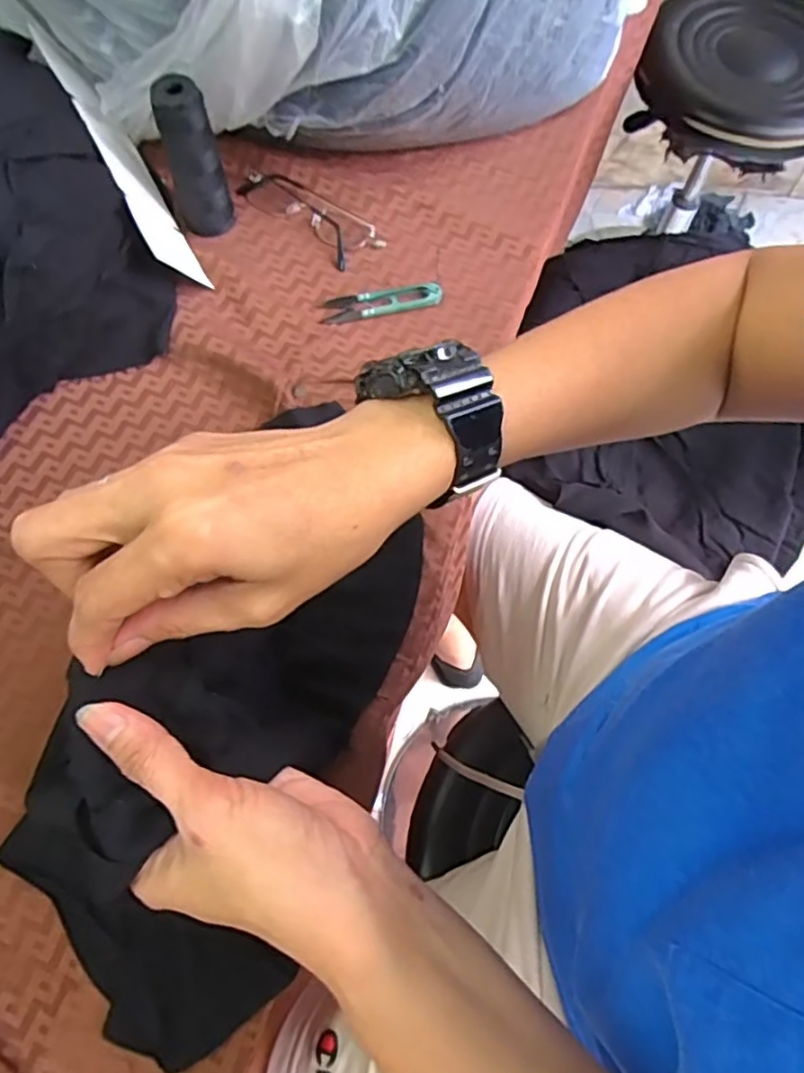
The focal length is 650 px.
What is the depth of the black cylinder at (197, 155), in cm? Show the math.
Endpoints: (169, 74), (212, 237)
Real span: about 13.3 cm
Span in the image = sqrt((212 - 169)^2 + (237 - 74)^2) = 169 px
Depth = focal length * real span / span in the image = 650 * 13.3 / 169 = 51.2 cm
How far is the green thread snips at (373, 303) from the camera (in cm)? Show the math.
Endpoints: (324, 313), (443, 293)
Real span: about 10.0 cm
Span in the image = sqrt((443 - 324)^2 + (313 - 293)^2) = 121 px
Depth = focal length * real span / span in the image = 650 * 10.0 / 121 = 53.7 cm
